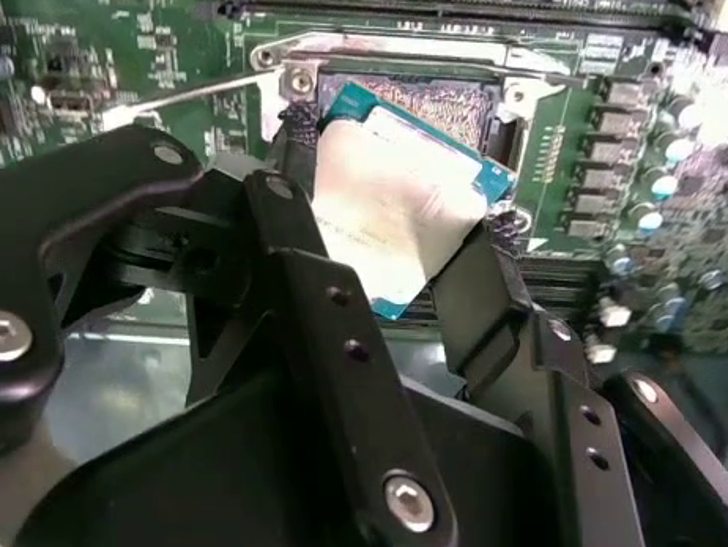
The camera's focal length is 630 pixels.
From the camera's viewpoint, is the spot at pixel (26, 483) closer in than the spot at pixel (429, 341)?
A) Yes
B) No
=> A)
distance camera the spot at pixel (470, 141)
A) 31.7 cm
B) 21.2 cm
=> B)
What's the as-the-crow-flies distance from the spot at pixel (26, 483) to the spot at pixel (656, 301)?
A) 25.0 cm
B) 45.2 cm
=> A)
